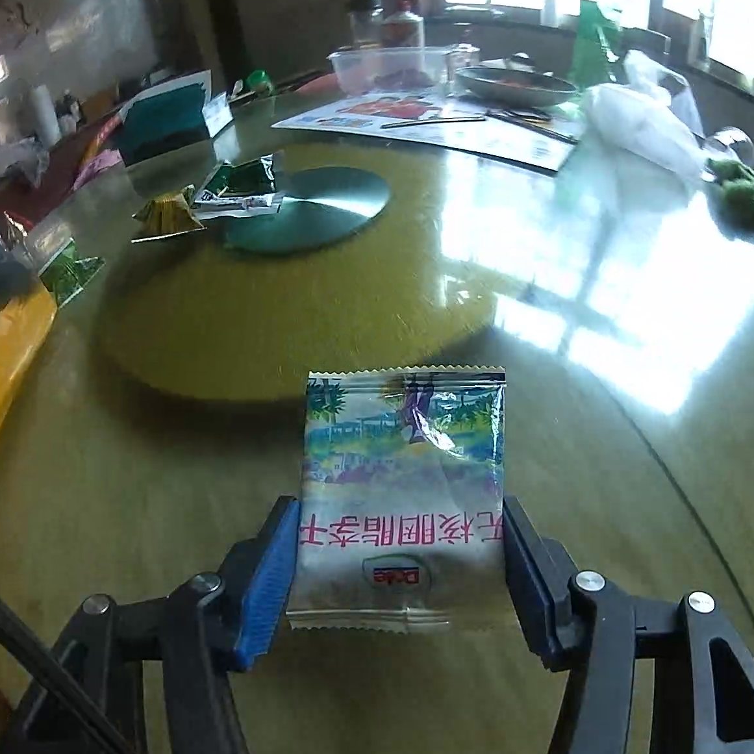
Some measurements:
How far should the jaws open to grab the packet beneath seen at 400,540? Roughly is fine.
53 mm

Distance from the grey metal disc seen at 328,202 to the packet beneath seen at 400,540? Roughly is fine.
227 mm

